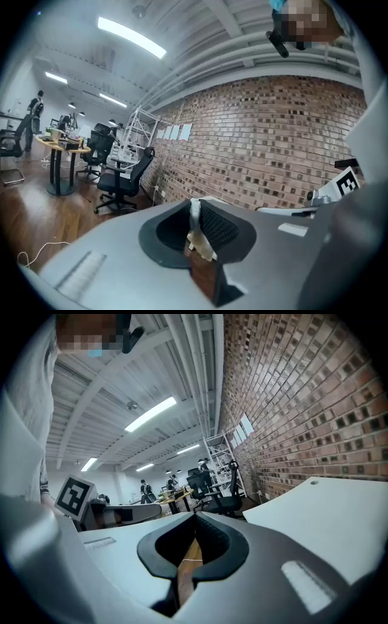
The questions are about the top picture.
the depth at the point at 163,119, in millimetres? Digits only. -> 2197
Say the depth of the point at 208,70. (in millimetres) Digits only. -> 1183
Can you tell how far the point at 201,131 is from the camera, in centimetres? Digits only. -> 126.5
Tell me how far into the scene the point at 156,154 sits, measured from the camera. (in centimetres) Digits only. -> 195.5
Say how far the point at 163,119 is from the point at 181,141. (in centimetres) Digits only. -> 114.3
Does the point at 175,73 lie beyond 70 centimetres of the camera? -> Yes.
